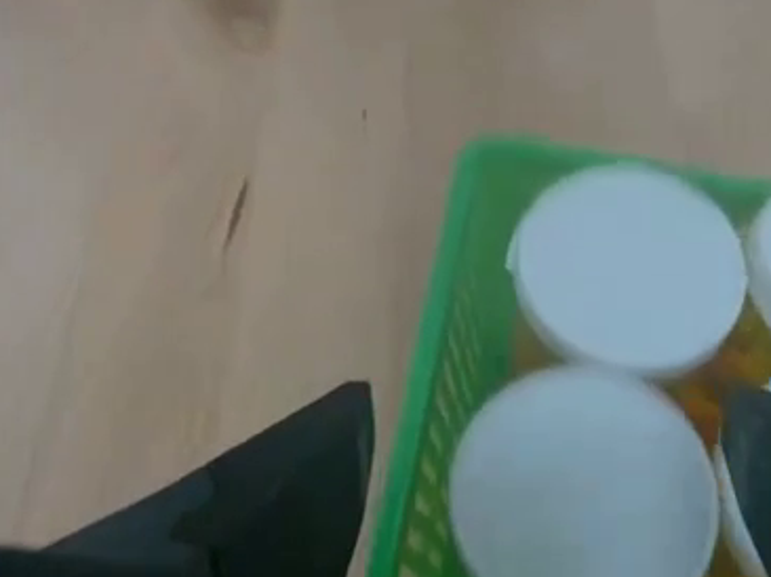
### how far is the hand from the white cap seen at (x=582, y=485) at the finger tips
1.3 cm

